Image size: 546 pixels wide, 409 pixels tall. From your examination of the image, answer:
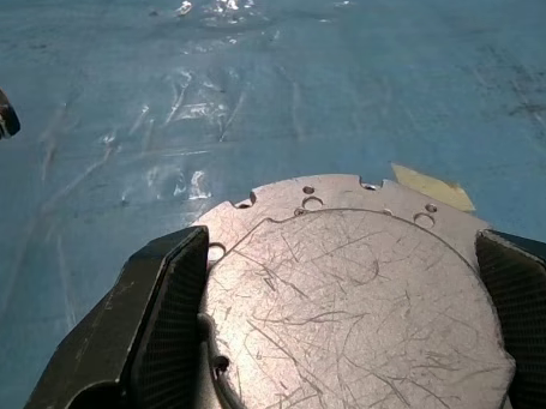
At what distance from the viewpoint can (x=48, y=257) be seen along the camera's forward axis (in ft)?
0.52

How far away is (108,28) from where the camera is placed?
0.944ft

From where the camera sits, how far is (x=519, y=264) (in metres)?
0.08

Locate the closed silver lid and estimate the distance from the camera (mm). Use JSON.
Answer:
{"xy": [355, 331], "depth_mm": 84}

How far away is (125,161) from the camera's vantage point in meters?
0.20

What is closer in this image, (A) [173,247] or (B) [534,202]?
(A) [173,247]

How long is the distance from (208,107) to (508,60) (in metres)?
0.17

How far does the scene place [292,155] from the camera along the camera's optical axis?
7.88 inches

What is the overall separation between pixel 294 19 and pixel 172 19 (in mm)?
77

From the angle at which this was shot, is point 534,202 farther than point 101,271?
Yes

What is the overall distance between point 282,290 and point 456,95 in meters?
0.19

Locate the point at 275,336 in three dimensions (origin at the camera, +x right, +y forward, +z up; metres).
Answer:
(0.001, 0.084, -0.024)

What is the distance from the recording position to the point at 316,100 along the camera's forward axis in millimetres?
232

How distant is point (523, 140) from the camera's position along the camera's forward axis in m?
0.21

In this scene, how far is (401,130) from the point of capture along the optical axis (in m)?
0.21

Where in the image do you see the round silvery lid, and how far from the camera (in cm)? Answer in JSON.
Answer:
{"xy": [355, 356], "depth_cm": 8.0}

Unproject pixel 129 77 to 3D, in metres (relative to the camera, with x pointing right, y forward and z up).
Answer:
(-0.074, 0.245, 0.065)
